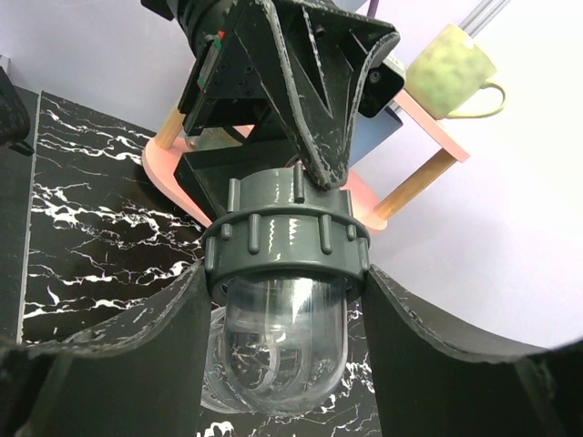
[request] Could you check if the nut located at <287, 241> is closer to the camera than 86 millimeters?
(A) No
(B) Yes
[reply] A
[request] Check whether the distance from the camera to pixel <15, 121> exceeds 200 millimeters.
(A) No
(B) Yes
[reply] B
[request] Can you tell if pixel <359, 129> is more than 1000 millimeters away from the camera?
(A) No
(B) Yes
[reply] A
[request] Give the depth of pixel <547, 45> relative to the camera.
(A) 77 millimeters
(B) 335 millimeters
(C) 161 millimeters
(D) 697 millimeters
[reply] D
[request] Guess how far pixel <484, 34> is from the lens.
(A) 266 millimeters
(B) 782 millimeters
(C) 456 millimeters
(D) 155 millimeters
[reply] B
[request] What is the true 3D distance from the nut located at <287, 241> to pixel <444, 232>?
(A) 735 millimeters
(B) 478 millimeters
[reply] A
